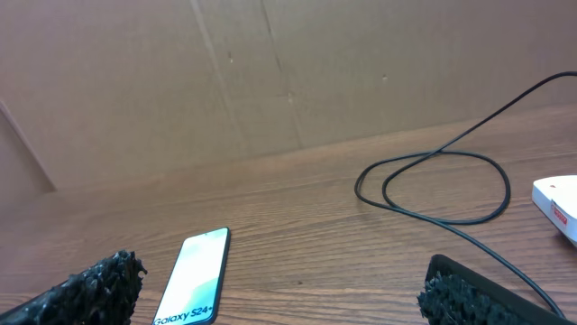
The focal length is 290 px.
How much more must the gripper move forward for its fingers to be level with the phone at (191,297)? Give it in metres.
About 0.173 metres
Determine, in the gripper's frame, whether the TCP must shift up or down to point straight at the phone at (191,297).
Down
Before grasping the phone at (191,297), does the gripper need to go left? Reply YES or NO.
YES
